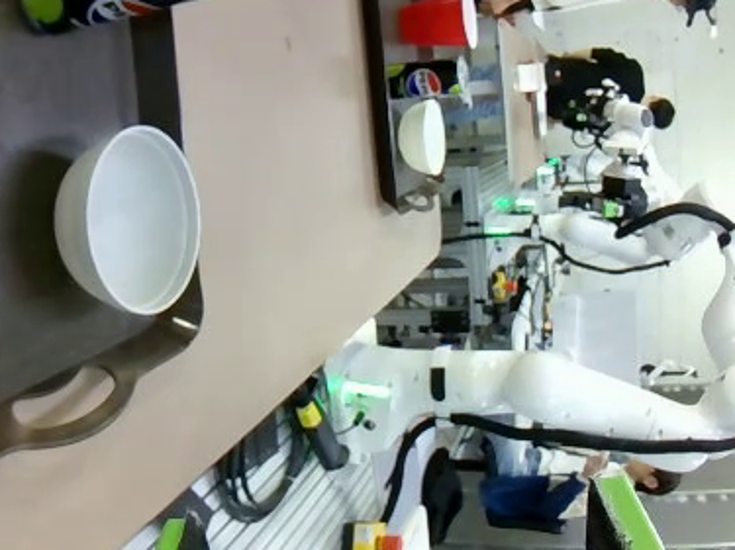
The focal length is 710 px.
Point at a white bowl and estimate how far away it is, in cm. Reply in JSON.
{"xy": [128, 208], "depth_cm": 47.1}
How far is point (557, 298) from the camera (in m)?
3.194
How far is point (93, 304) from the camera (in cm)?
45.9
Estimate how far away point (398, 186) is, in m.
1.072
